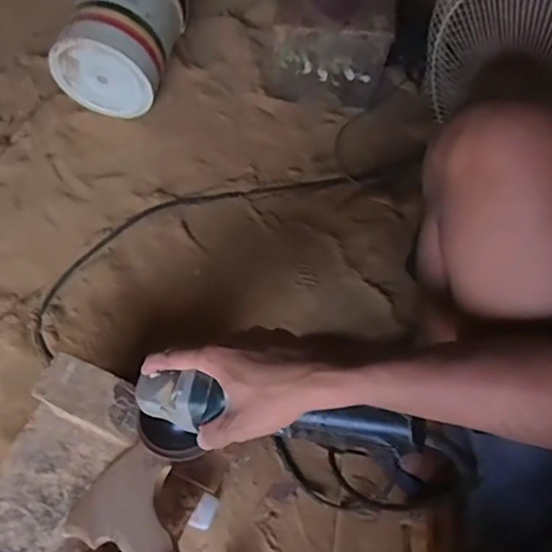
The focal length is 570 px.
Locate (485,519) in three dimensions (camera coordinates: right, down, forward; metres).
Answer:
(0.175, 0.205, 0.479)

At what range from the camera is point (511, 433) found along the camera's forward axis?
40.7 centimetres

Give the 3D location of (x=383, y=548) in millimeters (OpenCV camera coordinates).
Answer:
(132, 343, 705)

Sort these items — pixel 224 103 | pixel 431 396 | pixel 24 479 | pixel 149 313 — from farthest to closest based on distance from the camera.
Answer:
1. pixel 224 103
2. pixel 149 313
3. pixel 24 479
4. pixel 431 396

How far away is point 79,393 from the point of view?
62.3 centimetres

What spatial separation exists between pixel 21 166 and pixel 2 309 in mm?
265

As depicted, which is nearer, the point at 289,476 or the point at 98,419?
the point at 98,419

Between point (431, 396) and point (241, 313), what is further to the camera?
point (241, 313)

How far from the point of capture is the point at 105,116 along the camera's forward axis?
100.7 cm

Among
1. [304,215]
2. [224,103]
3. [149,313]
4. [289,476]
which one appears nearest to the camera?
[289,476]

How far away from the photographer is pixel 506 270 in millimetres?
434

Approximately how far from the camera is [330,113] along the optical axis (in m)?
1.072

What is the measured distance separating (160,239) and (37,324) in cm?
23.1

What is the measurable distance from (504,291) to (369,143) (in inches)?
25.64

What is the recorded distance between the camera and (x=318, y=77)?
1.023 metres

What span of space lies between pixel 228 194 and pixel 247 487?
0.480 m

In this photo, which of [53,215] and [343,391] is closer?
[343,391]

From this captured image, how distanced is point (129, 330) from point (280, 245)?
281 mm

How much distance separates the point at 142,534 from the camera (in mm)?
497

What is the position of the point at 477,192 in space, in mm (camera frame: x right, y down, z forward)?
(147, -60, 434)

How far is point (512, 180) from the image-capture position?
41.9 cm

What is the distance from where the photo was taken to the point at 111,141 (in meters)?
0.987

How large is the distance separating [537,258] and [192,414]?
29.6 centimetres
